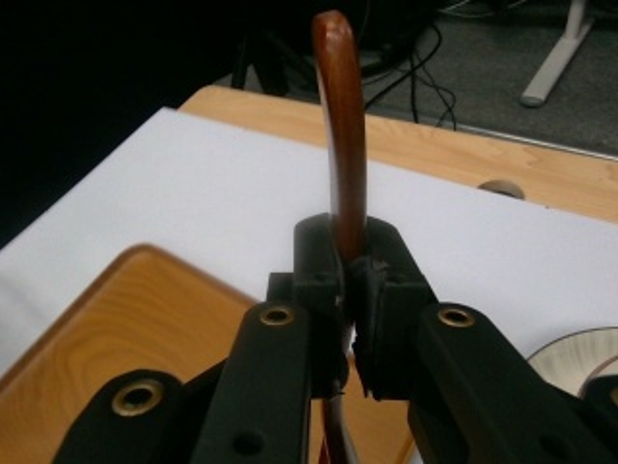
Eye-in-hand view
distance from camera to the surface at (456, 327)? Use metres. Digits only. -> 0.07
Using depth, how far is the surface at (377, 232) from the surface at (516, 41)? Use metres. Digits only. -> 1.89
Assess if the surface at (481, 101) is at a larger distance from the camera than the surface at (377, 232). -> Yep.
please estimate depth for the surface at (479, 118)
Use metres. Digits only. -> 1.43
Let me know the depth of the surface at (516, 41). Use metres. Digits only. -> 1.64
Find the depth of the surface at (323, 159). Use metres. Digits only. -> 0.52
